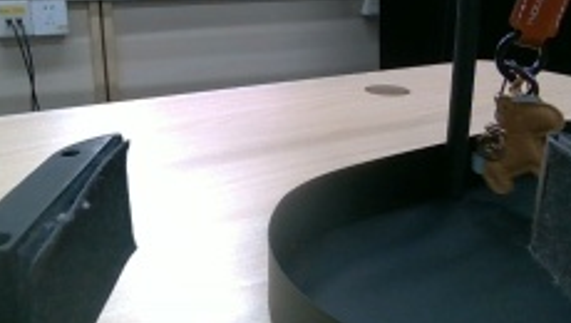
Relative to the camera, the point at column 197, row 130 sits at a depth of seventeen inches.
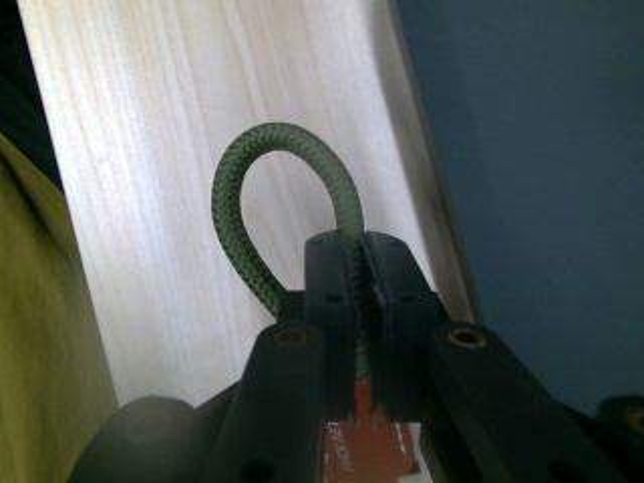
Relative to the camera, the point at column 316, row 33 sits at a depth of six inches.
